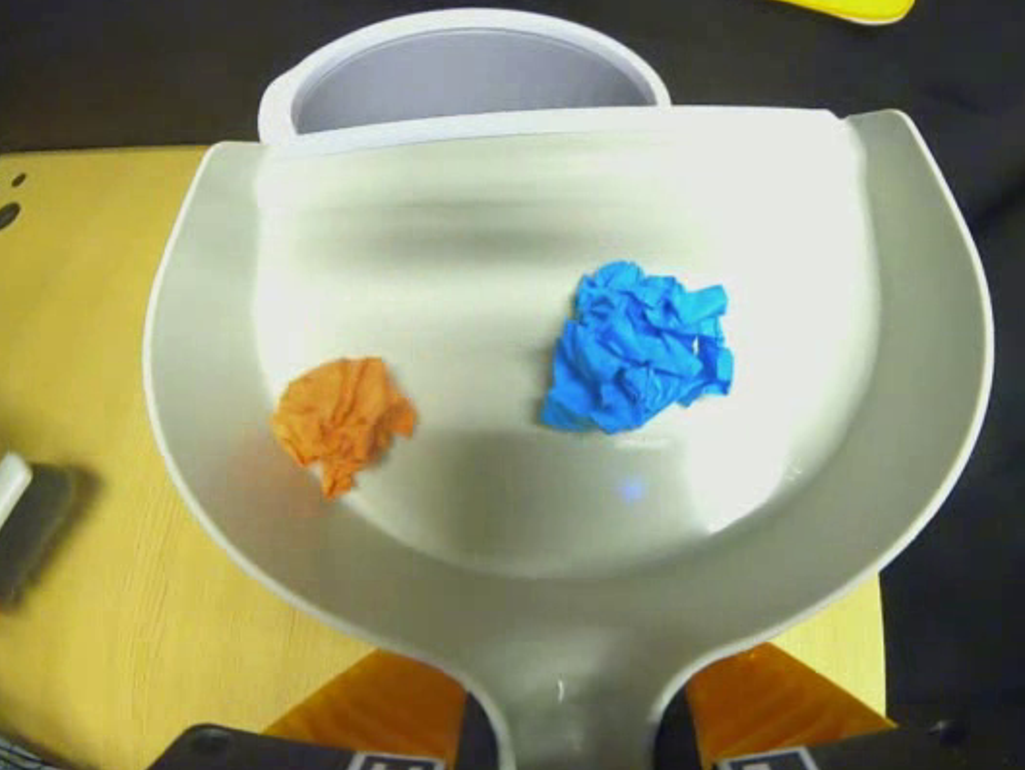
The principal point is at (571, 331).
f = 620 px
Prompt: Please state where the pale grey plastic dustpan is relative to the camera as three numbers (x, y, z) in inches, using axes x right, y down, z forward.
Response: 3.2, 0.7, 6.0

